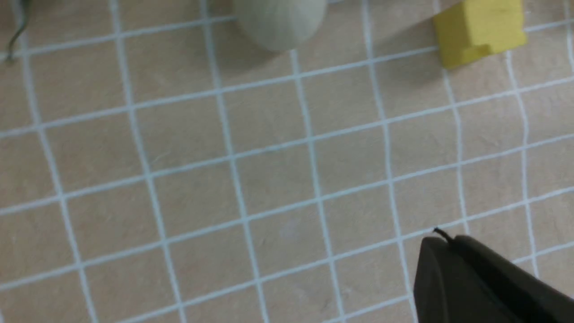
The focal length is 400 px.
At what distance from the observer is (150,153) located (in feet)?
0.772

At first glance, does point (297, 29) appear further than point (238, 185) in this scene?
No

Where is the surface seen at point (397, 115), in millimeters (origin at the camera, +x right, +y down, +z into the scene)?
(70, -32, 260)

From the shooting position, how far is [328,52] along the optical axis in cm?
25.0

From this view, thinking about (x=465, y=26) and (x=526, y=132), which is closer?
(x=465, y=26)

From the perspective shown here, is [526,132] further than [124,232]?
Yes

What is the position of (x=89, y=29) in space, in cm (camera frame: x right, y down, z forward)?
(-11.1, -7.6, 22.5)

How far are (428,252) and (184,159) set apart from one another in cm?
16.7

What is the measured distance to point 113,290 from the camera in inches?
9.35

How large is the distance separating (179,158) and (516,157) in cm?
22.2

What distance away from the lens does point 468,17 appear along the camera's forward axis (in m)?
0.231

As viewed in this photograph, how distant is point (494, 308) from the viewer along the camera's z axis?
86 millimetres

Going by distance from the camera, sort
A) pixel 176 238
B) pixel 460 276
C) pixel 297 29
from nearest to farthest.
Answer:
1. pixel 460 276
2. pixel 297 29
3. pixel 176 238

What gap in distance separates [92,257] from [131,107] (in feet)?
0.291

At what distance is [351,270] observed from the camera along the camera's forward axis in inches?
10.22

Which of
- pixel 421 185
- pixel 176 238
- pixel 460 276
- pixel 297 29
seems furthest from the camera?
pixel 421 185

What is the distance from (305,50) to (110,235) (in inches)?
6.23

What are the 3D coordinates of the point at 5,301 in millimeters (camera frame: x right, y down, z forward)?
(-160, 76, 227)

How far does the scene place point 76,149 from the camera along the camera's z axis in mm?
228

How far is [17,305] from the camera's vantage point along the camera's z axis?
0.229 metres

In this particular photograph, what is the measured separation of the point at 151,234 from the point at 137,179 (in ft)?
0.110

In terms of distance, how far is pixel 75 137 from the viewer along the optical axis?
22.8 cm

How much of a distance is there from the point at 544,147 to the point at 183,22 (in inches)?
9.85
